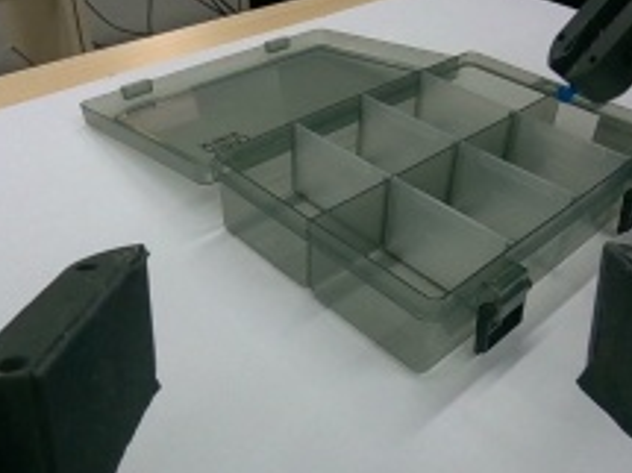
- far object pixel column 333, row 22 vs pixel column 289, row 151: pixel column 333, row 22
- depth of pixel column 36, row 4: 180.5 centimetres
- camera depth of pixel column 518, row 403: 23.5 centimetres
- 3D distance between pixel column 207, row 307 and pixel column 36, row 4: 183.8 centimetres
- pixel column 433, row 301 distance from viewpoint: 21.6 centimetres
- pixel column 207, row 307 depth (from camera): 27.1 centimetres
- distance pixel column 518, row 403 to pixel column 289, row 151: 16.1 centimetres
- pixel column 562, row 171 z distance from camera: 31.7 centimetres
